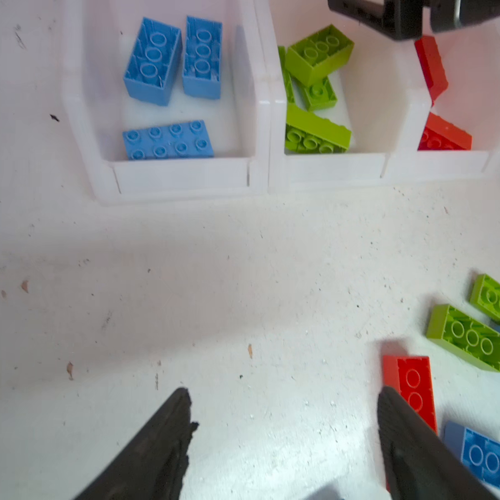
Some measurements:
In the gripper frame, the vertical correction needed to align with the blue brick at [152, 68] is 10.6 centimetres up.
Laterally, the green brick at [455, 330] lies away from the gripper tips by 15.7 centimetres to the right.
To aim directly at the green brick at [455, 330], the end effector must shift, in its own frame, down.
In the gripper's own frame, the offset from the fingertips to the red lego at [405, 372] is 9.9 centimetres to the right, 10.0 centimetres down and 9.7 centimetres forward.
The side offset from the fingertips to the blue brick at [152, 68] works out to 10.6 centimetres to the left.
